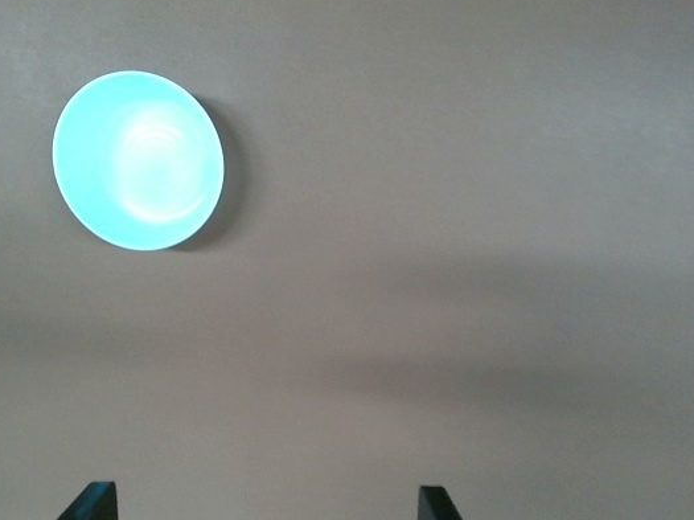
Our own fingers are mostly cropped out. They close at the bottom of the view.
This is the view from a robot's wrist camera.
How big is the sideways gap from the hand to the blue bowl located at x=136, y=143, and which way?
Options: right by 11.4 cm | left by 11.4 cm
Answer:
left by 11.4 cm
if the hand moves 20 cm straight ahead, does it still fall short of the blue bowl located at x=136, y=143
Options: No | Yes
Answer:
Yes
